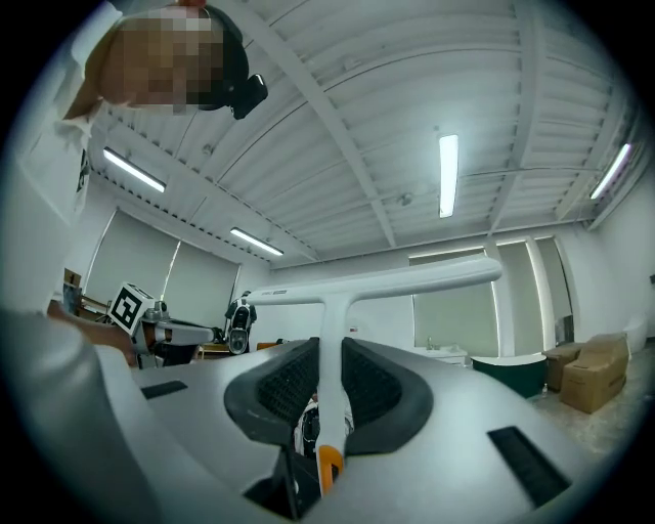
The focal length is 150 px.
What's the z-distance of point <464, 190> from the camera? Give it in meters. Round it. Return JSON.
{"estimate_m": 1.6}

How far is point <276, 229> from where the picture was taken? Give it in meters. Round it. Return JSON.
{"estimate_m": 2.9}

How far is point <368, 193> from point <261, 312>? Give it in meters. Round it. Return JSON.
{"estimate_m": 4.4}

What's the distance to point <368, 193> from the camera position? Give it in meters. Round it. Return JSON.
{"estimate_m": 1.8}

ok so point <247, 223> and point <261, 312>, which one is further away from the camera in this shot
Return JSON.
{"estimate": "point <261, 312>"}

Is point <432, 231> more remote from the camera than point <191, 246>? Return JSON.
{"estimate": false}

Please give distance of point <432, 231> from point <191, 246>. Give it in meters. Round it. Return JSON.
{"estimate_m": 5.4}

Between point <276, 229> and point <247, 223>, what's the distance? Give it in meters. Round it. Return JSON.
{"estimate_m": 0.6}

